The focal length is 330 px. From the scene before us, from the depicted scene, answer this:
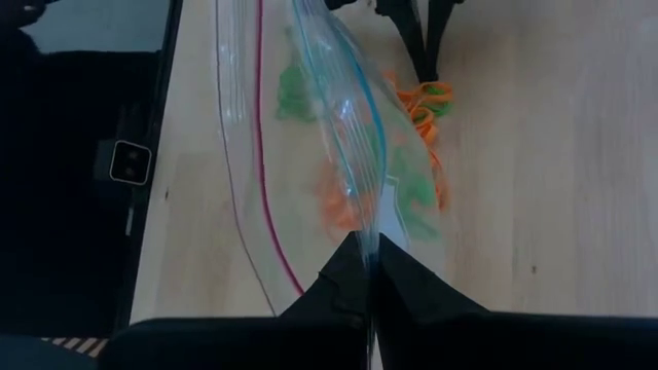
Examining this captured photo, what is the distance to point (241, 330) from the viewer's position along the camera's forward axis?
35mm

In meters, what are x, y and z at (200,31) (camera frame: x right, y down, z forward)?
(-0.157, -0.188, 0.400)

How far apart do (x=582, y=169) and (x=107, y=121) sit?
1.669 ft

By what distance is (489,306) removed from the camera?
0.263 metres

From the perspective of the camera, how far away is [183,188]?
371mm

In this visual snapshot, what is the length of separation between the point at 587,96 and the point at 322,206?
24.0 cm

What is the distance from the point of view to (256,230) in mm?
335

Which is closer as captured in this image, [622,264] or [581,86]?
[622,264]

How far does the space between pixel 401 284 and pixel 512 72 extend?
28.6 cm

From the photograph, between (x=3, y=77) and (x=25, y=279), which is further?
(x=3, y=77)

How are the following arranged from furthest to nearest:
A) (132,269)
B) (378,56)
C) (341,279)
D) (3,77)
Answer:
1. (3,77)
2. (132,269)
3. (378,56)
4. (341,279)

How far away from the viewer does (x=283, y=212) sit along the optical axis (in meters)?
0.330

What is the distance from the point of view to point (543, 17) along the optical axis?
285 mm

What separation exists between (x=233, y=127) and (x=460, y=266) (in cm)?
26.5

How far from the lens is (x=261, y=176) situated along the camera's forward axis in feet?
1.126

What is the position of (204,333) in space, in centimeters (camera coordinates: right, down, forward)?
(-1.4, 1.6, 3.6)

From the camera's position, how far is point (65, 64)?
1.515 feet

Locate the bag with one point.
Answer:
(350,154)
